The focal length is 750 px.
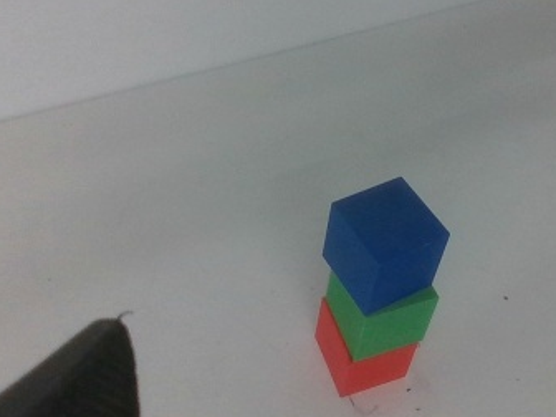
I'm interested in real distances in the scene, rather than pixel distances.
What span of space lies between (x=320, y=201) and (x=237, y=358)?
0.549 ft

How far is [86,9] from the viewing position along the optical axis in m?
0.638

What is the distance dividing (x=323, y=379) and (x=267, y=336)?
52 millimetres

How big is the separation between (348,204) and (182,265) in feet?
0.620

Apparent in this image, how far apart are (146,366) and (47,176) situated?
0.659 feet

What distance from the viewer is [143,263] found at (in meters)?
0.586

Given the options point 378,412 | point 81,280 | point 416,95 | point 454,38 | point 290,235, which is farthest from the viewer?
point 454,38

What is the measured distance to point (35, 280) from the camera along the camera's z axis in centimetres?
56.8

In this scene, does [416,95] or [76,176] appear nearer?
[76,176]

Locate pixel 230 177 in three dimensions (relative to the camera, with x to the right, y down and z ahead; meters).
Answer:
(-0.041, -0.027, 0.653)

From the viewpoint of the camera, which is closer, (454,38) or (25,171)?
(25,171)

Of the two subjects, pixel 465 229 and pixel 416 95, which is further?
pixel 416 95

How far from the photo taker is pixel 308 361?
0.536m

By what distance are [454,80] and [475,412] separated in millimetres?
375

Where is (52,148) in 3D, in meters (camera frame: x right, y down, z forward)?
(-0.192, -0.052, 0.659)

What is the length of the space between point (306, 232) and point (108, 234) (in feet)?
0.514

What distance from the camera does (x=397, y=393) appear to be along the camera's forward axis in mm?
523

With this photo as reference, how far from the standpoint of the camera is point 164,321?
1.809 feet

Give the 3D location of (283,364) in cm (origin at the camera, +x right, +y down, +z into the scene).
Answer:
(0.4, 11.0, 53.3)

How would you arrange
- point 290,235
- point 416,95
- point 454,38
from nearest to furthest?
point 290,235 → point 416,95 → point 454,38

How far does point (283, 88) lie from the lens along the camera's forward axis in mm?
738

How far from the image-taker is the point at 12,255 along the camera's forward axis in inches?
22.87

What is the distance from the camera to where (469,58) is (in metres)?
0.796
